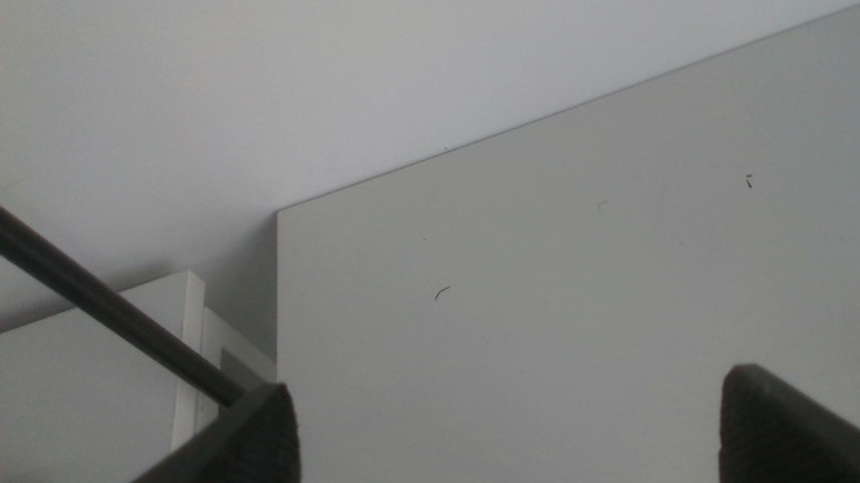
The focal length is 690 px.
Taken left-right from the claw, the dark vertical pole near x=28, y=249 is located twenty-three centimetres to the left.
Along the gripper's pointing direction, the dark vertical pole near x=28, y=249 lies ahead of the fingertips by twenty-two centimetres.
